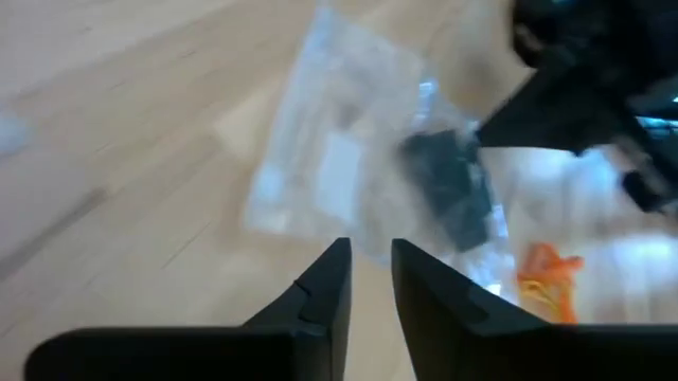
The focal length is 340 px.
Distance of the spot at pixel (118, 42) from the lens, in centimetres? Estimated at 13.2 cm.
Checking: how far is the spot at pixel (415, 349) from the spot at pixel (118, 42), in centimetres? Close to 15.1 cm.
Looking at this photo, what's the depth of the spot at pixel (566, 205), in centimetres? Close to 32.0 cm.
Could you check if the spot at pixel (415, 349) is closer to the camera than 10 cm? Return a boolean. True
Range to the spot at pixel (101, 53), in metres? Depth: 0.127 m.
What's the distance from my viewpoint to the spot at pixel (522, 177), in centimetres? I'd estimate 28.8 cm.
